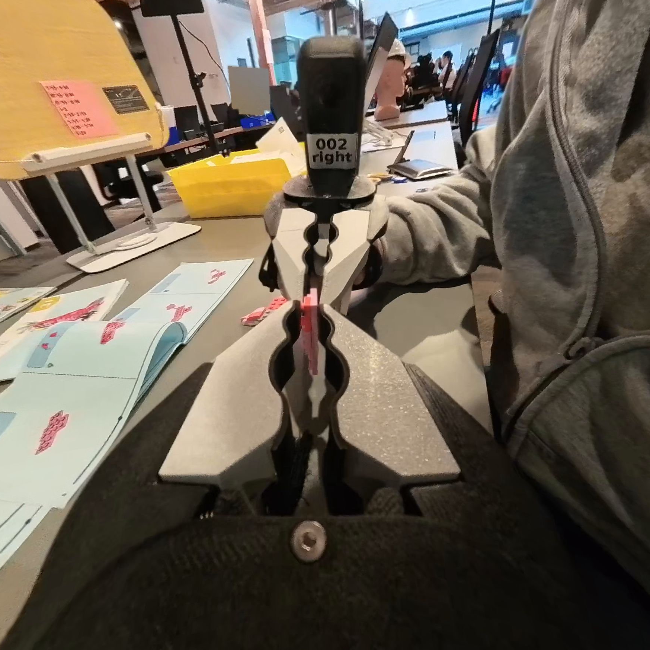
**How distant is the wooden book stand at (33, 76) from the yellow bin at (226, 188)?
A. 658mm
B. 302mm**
B

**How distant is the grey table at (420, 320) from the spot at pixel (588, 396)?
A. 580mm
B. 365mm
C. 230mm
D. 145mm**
D

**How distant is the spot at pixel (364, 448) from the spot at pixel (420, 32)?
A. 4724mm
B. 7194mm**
B

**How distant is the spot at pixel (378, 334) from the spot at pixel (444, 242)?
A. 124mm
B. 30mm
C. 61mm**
A

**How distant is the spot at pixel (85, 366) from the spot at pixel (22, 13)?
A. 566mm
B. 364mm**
A

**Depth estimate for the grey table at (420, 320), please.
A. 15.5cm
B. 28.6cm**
B

